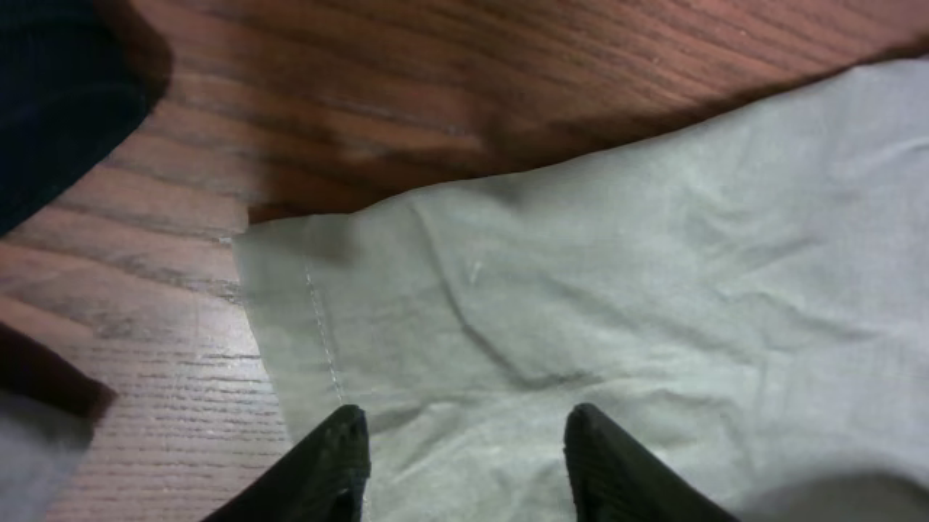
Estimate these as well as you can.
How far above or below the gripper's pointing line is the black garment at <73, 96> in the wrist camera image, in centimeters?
Go 6.1 cm up.
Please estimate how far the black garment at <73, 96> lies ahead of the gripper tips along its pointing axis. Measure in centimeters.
Still 3.0 cm.
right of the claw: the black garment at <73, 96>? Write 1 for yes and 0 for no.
0
